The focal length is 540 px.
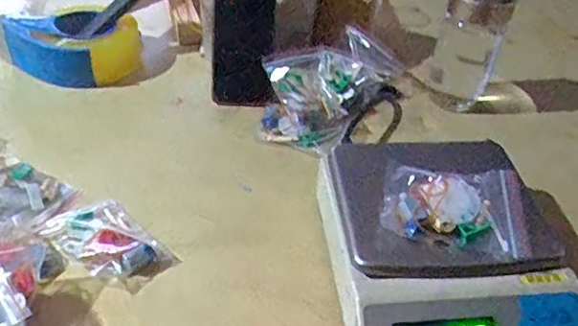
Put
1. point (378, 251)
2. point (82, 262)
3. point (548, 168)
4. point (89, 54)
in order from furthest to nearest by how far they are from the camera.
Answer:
point (548, 168)
point (89, 54)
point (82, 262)
point (378, 251)

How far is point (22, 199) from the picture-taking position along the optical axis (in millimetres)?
521

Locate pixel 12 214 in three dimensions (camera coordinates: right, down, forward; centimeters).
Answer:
(-25.9, 4.8, 50.6)

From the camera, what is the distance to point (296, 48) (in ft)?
2.276

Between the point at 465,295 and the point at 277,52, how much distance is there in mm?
386

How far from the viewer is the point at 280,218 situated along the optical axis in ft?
1.806

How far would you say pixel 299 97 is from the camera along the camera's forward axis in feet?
2.120

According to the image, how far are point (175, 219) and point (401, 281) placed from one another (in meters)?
0.235

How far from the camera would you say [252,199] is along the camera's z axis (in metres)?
0.568

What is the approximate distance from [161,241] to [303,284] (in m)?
0.142

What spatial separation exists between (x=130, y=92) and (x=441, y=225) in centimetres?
43.1

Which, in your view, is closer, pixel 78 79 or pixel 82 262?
pixel 82 262

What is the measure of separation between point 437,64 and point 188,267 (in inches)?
18.10

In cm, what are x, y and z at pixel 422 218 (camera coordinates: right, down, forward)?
(10.9, 4.5, 44.1)

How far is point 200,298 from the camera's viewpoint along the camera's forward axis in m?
0.472

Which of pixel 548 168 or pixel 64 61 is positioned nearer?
pixel 64 61

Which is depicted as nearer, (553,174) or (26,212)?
(26,212)

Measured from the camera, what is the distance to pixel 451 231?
1.446 ft

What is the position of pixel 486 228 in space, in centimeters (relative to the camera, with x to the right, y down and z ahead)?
(16.1, 5.3, 44.0)

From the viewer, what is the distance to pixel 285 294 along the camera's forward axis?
1.583ft

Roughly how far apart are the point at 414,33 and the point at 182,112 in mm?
538

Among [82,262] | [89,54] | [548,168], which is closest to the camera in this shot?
[82,262]

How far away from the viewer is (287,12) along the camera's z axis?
0.688 metres
